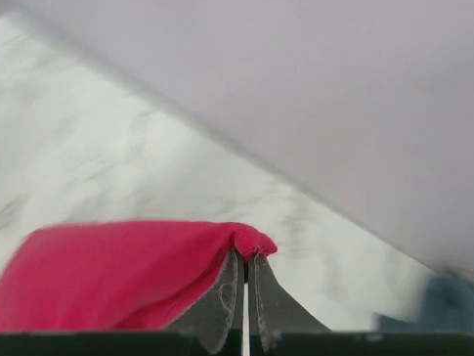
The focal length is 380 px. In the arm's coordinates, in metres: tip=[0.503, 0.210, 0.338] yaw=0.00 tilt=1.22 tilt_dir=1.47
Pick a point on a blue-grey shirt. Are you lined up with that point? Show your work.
Blue-grey shirt: at (469, 314)
Going straight down, the gripper lands at: (174, 316)
Error right in the image ≈ 0.359 m
Error up in the image ≈ 0.001 m
Image right, in the arm's axes = (cos(yaw), sin(yaw)) = (cos(0.00), sin(0.00)) = (1.000, 0.000)
Image up, in the arm's axes = (-sin(yaw), cos(yaw)) = (0.000, 1.000)
Move = error right × image right + error up × image up = 0.359 × (1.000, 0.000) + 0.001 × (0.000, 1.000) = (0.359, 0.001) m
New position = tip + move = (0.503, 0.210) + (0.359, 0.001) = (0.862, 0.211) m
Distance to move = √(0.359² + 0.001²) = 0.359 m
Lined up (within 0.02 m)? 0.359 ≥ 0.02, so no
